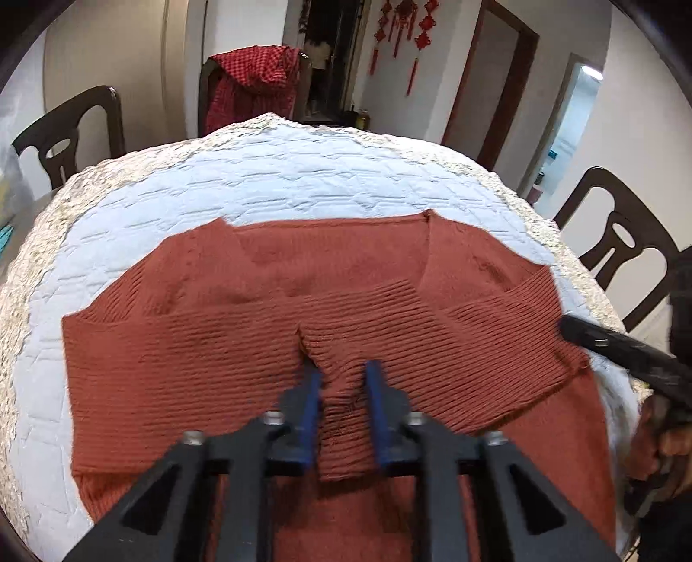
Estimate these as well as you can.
Distance from the rust-red knitted sweater at (x=268, y=346) to the light blue quilted cloth at (x=260, y=173)? Answer: 20.8 cm.
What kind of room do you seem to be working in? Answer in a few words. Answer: A home dining area
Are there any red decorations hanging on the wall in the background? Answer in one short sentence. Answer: Yes, red ornaments hang on the wall in the background.
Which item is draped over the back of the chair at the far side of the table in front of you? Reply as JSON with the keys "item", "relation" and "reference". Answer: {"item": "red checked cloth", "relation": "on", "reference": "chair back"}
